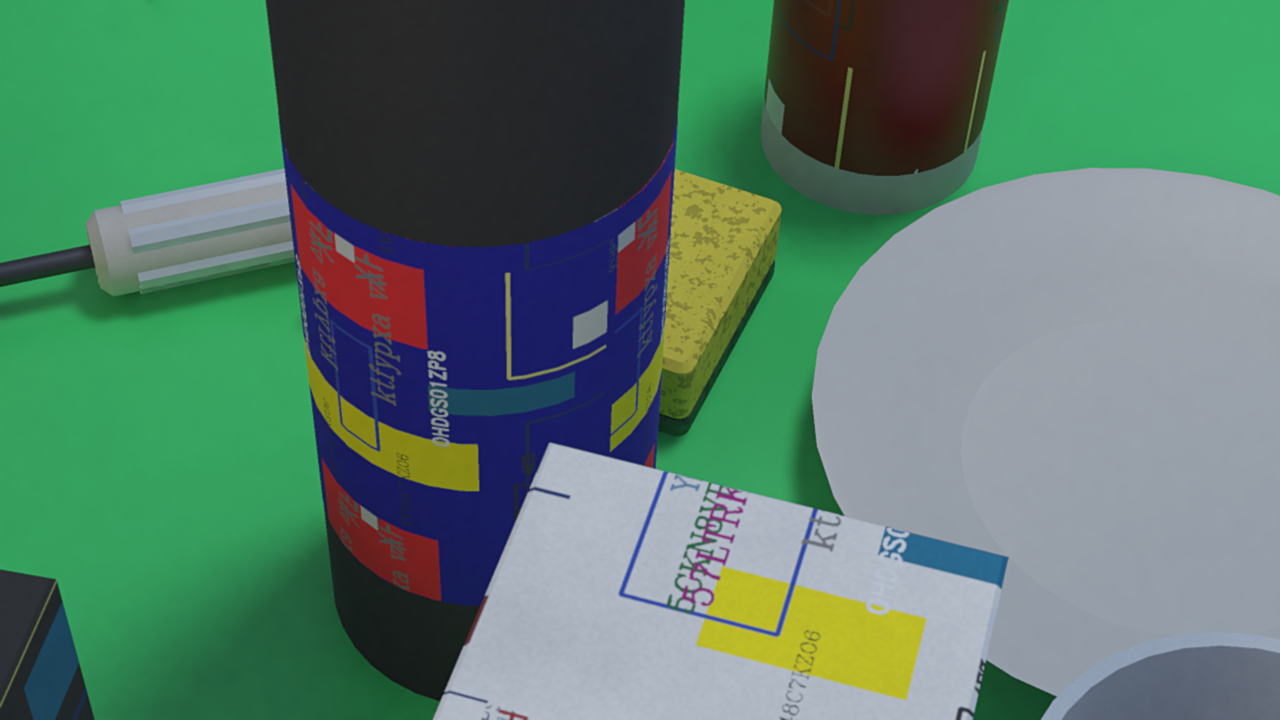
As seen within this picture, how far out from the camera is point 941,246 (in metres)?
0.587

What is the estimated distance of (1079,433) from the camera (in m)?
0.565

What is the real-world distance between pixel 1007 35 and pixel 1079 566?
0.672ft

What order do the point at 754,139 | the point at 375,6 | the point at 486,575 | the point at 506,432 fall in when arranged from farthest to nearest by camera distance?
1. the point at 754,139
2. the point at 486,575
3. the point at 506,432
4. the point at 375,6

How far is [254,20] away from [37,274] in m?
0.129

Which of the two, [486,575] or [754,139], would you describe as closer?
[486,575]

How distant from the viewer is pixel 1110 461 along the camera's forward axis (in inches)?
22.02

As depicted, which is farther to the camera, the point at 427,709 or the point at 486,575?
the point at 427,709

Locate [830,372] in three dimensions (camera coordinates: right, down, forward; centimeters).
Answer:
(4.8, 0.3, 55.2)

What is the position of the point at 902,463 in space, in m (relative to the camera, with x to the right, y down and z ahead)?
(0.065, 0.026, 0.546)

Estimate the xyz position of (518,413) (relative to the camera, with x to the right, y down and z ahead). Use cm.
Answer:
(-2.4, 1.0, 43.3)

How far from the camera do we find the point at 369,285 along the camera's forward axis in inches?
16.22

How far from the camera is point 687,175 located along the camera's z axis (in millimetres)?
591

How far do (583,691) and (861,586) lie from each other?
42 millimetres

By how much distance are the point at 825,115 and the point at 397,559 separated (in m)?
0.196

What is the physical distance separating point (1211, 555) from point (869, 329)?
4.00 inches

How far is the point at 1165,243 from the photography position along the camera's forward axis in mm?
599

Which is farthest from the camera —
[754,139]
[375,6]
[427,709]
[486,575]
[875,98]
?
[754,139]

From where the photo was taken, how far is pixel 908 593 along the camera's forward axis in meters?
0.303

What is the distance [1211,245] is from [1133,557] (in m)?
0.104

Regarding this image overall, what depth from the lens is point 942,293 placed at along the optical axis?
0.582 m

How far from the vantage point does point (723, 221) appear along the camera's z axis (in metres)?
0.579
